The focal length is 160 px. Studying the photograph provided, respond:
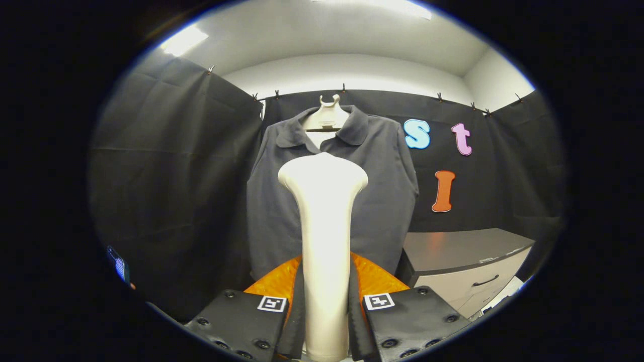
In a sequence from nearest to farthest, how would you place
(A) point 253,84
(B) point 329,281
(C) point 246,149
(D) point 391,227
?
(B) point 329,281 → (D) point 391,227 → (C) point 246,149 → (A) point 253,84

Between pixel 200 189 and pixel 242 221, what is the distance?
475 millimetres

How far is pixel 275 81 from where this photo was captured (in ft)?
5.315

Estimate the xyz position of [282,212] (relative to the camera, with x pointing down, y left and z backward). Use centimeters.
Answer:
(7.4, 11.3, -40.8)

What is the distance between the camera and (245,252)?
3.516ft

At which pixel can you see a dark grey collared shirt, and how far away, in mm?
[382, 191], 373 mm

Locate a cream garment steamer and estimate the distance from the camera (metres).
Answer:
(324, 236), 0.113 metres

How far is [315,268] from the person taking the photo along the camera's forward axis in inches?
3.92

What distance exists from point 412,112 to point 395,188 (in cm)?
101.2

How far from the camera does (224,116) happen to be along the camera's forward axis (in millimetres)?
853

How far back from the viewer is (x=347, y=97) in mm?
1109

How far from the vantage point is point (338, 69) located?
1.523m

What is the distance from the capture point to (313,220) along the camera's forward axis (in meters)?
0.120

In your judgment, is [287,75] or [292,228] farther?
[287,75]

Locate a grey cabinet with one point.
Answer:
[463,261]

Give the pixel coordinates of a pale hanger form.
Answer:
(328, 116)

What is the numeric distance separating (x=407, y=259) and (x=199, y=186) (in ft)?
3.168

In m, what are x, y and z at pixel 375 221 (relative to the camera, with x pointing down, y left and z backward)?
(0.092, -0.113, -0.364)

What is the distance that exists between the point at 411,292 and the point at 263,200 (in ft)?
1.355

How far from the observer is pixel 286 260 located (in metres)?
0.379

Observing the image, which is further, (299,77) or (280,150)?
(299,77)
